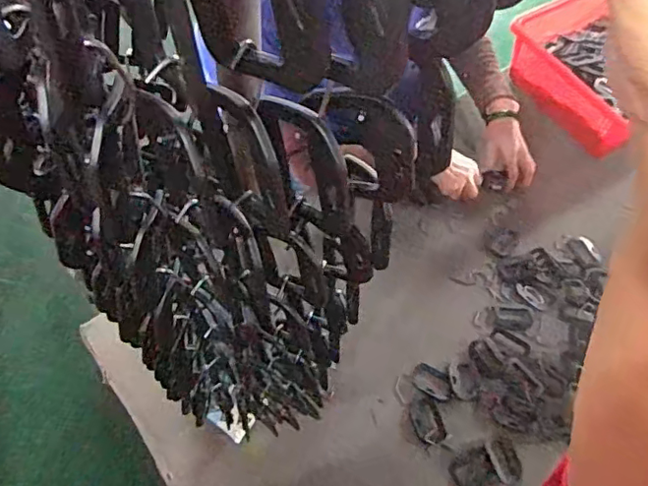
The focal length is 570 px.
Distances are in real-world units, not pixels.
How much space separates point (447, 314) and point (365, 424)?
8.22 inches

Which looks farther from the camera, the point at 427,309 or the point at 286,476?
the point at 427,309

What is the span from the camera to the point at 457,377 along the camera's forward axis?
84.6 cm

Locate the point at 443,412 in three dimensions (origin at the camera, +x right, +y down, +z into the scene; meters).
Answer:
(0.172, 0.244, 0.824)

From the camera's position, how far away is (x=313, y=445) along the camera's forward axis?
0.793m

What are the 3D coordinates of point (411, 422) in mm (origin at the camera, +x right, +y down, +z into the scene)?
(125, 257, 819)

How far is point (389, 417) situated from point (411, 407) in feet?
0.115

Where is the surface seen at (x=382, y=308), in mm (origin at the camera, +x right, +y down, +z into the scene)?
(90, 101, 882)

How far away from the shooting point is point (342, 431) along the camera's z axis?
808 millimetres

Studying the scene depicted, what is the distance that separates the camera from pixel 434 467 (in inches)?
30.81

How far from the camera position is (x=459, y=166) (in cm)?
94.1

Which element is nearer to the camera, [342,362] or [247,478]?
[247,478]

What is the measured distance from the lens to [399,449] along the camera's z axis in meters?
0.799

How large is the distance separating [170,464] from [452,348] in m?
0.435

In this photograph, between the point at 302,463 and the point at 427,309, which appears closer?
the point at 302,463

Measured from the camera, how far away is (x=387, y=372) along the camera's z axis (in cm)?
85.3

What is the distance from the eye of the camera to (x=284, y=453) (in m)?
0.779

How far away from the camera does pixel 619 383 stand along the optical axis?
19.7 cm

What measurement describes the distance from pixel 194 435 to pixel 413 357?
337mm

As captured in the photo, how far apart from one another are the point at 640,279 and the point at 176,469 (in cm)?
72.4

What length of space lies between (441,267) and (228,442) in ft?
1.337
